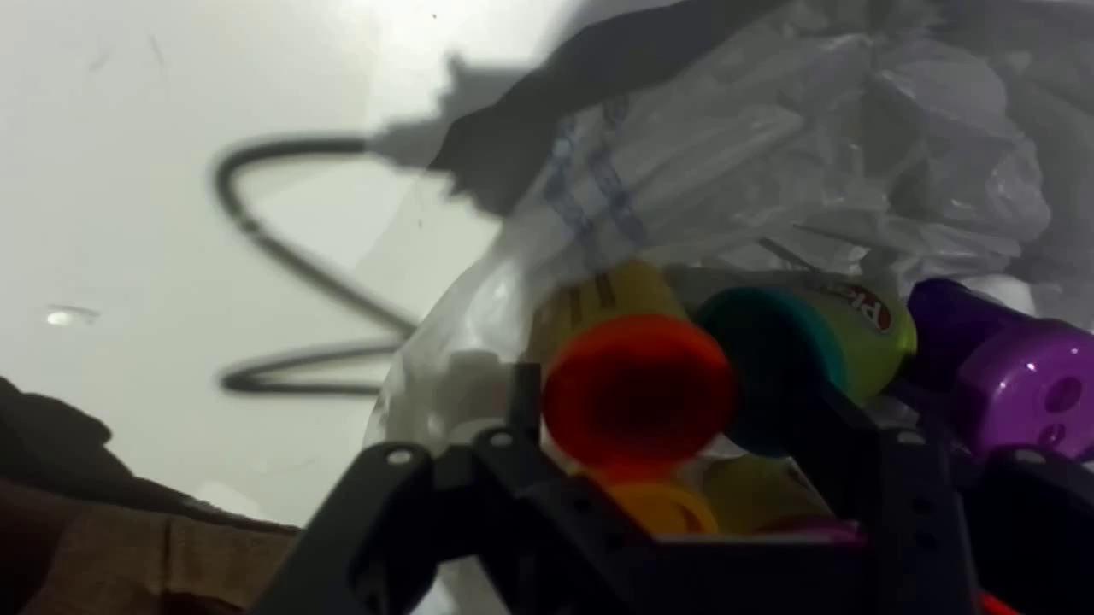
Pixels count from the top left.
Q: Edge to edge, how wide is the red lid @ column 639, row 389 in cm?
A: 4.6
